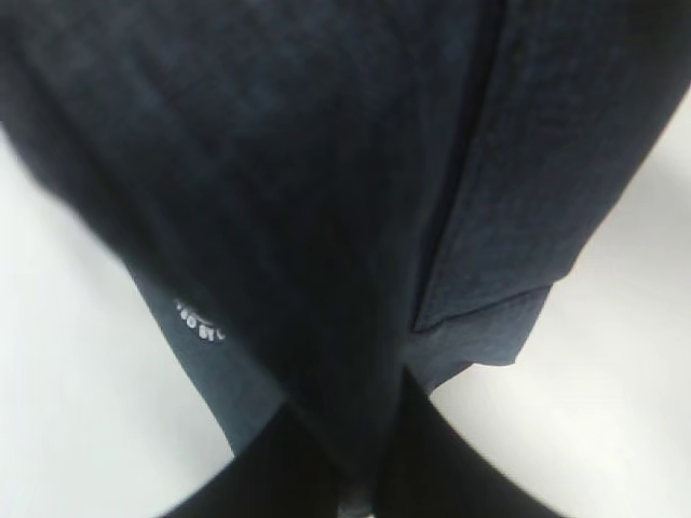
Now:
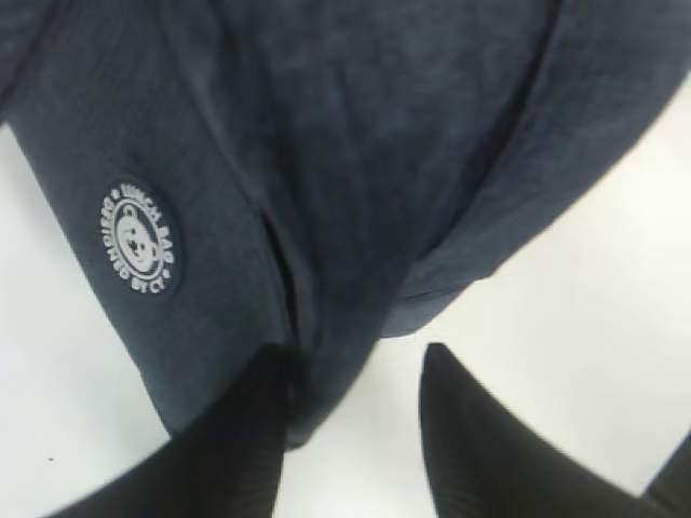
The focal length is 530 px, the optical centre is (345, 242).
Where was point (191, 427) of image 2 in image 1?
on the gripper
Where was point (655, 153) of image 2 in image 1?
out of view
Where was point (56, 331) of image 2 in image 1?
[114, 417]
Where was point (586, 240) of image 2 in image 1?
[671, 258]
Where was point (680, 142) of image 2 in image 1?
out of view
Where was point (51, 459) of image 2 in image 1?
out of view
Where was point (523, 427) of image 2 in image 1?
on the gripper
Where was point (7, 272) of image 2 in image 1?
[64, 361]
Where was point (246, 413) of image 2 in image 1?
on the gripper
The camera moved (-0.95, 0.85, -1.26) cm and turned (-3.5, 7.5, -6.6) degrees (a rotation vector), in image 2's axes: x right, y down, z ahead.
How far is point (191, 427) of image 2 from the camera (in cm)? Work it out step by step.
Match in image 1: it moves with the camera, so can't triangulate
Depth by eye ≈ 8.5 cm
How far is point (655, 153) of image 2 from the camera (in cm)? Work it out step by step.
Match in image 1: out of view, so can't triangulate
Depth by eye ≈ 30.4 cm
